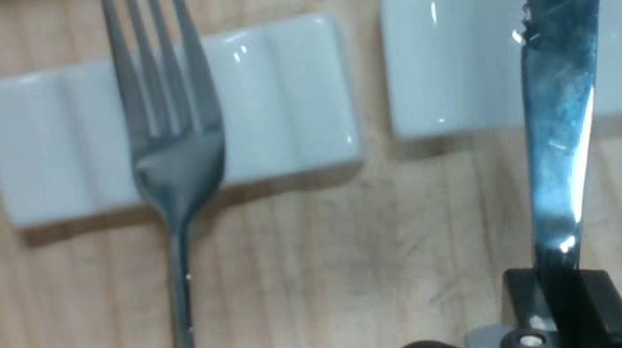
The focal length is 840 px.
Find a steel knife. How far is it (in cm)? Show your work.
Position in the image: (558, 98)
Edges: (521, 56), (595, 59)
Size in pixels = √((595 − 521)² + (59 − 56)²) = 74 px
True size ≈ 1.5 cm
Depth = focal length × true size ÷ size in pixels = 840 × 1.5 ÷ 74 = 17.0 cm
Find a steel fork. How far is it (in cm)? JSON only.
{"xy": [168, 139], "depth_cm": 24.4}
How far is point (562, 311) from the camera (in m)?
0.177
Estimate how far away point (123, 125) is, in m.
0.246
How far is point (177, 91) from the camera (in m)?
0.241
